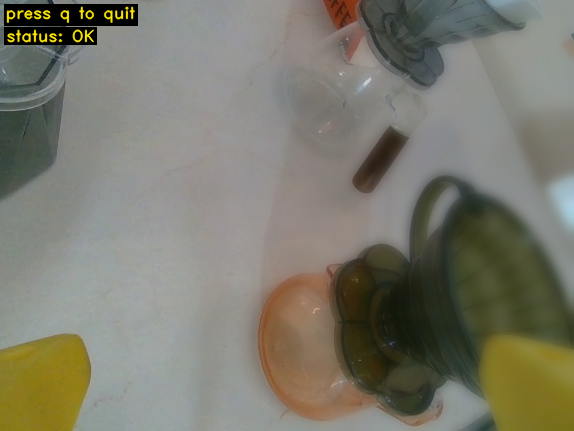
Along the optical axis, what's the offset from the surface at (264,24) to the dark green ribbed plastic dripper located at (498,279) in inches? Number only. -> -7.7
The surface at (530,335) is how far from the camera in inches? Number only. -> 8.2
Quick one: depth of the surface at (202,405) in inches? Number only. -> 9.6
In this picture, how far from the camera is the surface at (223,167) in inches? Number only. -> 12.6
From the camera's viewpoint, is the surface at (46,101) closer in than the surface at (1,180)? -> Yes.
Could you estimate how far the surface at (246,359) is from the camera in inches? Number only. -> 10.7
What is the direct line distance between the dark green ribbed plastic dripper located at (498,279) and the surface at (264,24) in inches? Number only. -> 13.4
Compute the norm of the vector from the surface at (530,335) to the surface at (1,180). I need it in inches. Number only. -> 11.7
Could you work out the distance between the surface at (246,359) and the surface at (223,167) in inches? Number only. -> 5.8
